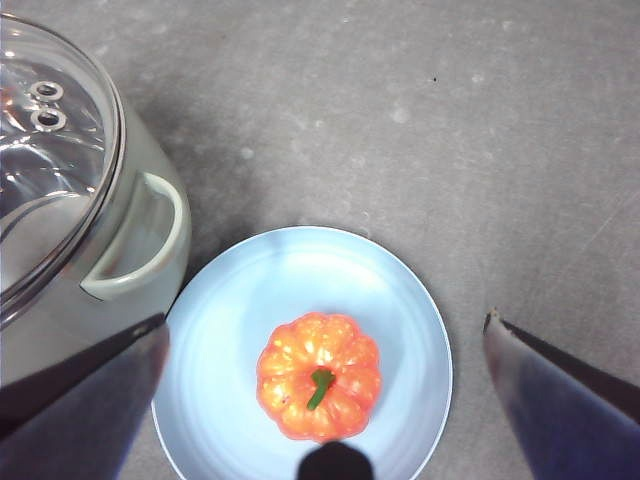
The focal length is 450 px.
Seen by the camera, which item is not farther left, the orange pumpkin or the lid? Format: JSON
=> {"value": "the orange pumpkin"}
Suppose the picture is reflected across a vertical line. Would the lid then sit to the left or right of the orange pumpkin? Format: JSON
=> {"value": "right"}
Cropping in from just one edge, from which edge, top or bottom, would the lid survive longer than the orange pumpkin? Format: JSON
=> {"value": "bottom"}
Reading the picture downward from its upper edge, which comes last, the orange pumpkin or the lid? Format: JSON
=> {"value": "the orange pumpkin"}
